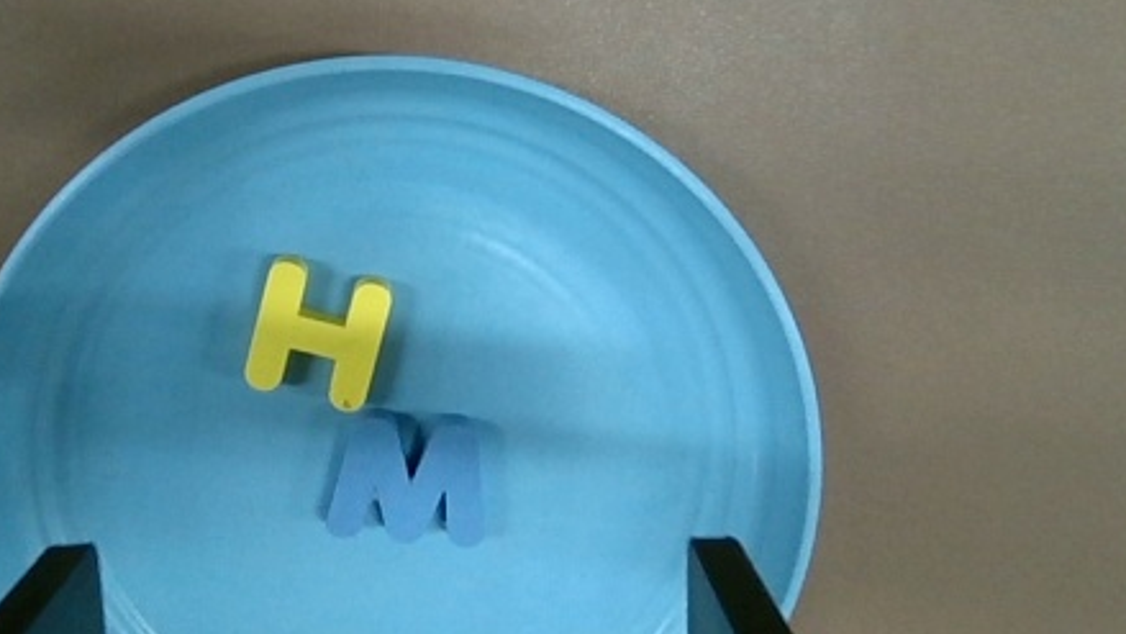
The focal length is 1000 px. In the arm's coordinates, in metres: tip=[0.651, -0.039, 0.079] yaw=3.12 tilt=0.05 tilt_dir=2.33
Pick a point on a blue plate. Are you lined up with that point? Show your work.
Blue plate: pixel (665, 237)
Going straight down, the gripper lands at: (403, 390)
Gap right in the picture ≈ 0.061 m
Gap up in the picture ≈ 0.038 m
Picture right, in the arm's axes = (cos(yaw), sin(yaw)) = (cos(3.12), sin(3.12)) = (-1.000, 0.022)
Picture up, in the arm's axes = (-sin(yaw), cos(yaw)) = (-0.022, -1.000)
Move = gap right × picture right + gap up × picture up = 0.061 × (-1.000, 0.022) + 0.038 × (-0.022, -1.000) = (-0.062, -0.037) m
Target = tip + move = (0.651, -0.039) + (-0.062, -0.037) = (0.589, -0.076) m
Distance to move = √((-0.062)² + (-0.037)²) = 0.072 m
Lined up (within 0.02 m)? 0.072 ≥ 0.02, so no
